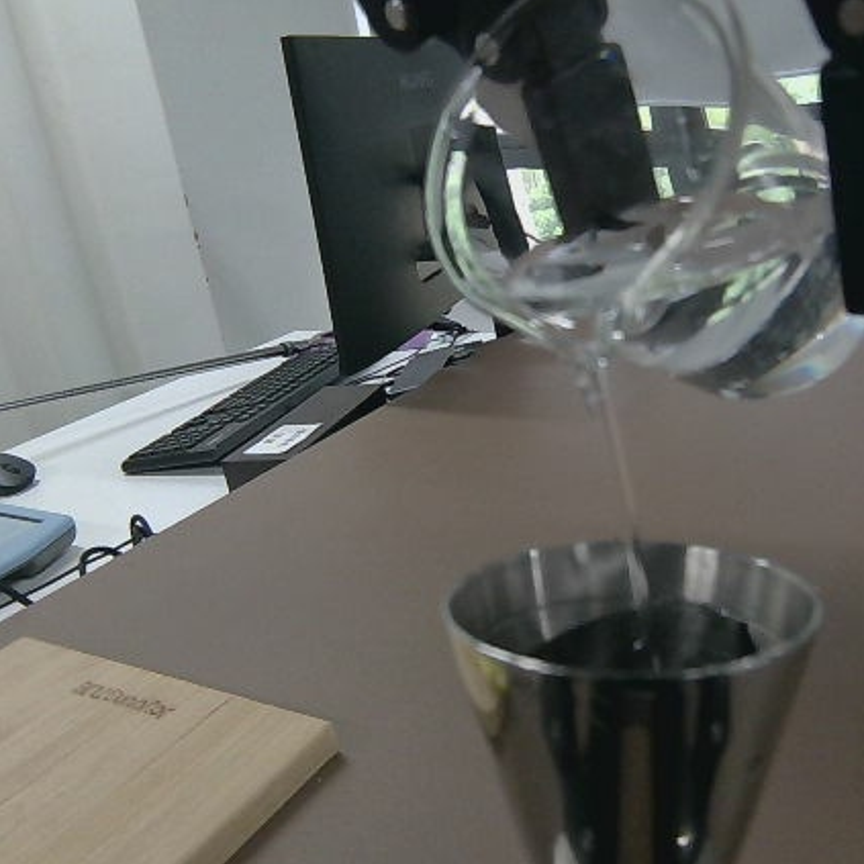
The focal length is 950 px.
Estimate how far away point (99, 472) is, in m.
1.153
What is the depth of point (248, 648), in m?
0.538
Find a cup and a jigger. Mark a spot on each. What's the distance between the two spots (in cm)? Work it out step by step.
Cup: pixel (648, 227), depth: about 12.7 cm
Jigger: pixel (711, 626), depth: about 13.3 cm
Offset across the image: about 5.5 cm
Depth offset = 13.3 - 12.7 = 0.6 cm
Total distance = sqrt(offset across the image^2 + depth offset^2) = sqrt(5.5^2 + 0.6^2) = 5.5 cm
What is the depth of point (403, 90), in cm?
105.4
